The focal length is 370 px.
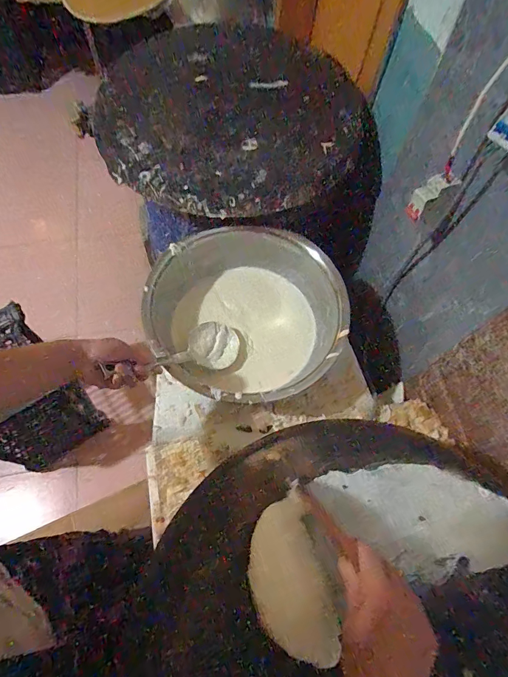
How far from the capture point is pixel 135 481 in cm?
115.1

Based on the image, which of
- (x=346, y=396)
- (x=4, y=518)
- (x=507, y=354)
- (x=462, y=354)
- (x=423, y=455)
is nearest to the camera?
(x=423, y=455)

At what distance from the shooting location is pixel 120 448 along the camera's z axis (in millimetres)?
1184

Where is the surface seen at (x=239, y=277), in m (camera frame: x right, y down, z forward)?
(-0.035, -0.143, 0.871)

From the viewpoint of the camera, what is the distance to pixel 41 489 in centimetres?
110.5

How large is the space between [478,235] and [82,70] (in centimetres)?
66.3

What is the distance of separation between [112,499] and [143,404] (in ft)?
1.006

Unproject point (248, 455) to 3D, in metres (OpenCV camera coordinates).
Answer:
(-0.008, 0.154, 0.487)

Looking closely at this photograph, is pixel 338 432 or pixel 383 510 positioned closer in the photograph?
pixel 383 510

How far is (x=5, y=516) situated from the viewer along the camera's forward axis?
3.454ft

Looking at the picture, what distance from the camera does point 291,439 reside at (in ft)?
1.630

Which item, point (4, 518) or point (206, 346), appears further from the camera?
point (4, 518)

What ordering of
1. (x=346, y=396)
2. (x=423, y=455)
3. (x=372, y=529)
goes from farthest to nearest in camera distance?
(x=346, y=396), (x=423, y=455), (x=372, y=529)

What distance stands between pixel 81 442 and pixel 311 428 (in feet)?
3.095

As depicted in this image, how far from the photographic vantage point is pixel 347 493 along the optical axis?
461 millimetres

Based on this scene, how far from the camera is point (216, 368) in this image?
2.509 ft

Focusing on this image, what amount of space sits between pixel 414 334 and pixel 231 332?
0.410m

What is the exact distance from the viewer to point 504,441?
627 millimetres

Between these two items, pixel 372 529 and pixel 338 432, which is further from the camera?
pixel 338 432

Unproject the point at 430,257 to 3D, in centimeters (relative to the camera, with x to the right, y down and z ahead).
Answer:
(35.6, -16.5, 77.7)

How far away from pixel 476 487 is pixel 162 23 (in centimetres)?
63.0

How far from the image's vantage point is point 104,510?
43.51 inches

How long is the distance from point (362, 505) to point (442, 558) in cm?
10.6
